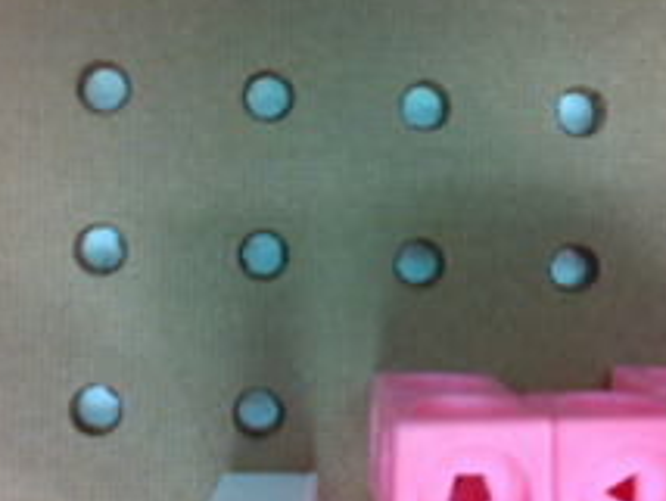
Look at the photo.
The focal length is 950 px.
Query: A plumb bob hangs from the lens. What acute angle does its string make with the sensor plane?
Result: 88 deg
